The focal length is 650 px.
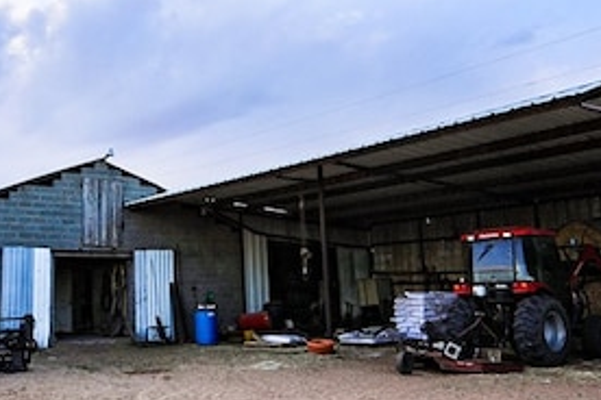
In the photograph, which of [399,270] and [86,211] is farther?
[399,270]

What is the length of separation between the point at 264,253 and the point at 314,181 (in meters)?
4.27

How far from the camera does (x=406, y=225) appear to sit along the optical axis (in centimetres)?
2033

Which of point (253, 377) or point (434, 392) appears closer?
point (434, 392)

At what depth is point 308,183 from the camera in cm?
1475

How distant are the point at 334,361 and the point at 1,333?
5.55 metres

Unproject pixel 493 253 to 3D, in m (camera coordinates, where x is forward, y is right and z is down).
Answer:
(10.57, 2.69, 0.79)

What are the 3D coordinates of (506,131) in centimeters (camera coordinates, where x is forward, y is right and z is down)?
(1141, 310, -108)

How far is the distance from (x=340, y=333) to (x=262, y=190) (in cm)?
387

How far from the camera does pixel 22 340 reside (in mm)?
10012

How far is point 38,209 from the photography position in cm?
1388

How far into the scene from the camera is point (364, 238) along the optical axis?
21215mm

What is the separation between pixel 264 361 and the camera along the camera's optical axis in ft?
37.3

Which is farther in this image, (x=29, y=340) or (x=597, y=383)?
(x=29, y=340)

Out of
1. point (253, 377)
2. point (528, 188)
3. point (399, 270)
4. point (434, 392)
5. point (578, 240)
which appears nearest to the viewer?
point (434, 392)

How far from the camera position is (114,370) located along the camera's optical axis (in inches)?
404

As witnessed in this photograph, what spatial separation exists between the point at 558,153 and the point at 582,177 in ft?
9.35

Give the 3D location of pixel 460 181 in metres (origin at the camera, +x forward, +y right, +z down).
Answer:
(15.67, 3.34, -0.40)

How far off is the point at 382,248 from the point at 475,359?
11.1m

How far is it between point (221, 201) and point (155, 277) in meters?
2.52

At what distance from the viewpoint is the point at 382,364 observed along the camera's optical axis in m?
11.1

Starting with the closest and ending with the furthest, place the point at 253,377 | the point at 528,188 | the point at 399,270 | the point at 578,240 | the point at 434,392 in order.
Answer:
the point at 434,392 → the point at 253,377 → the point at 578,240 → the point at 528,188 → the point at 399,270

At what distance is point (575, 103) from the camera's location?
9.18m
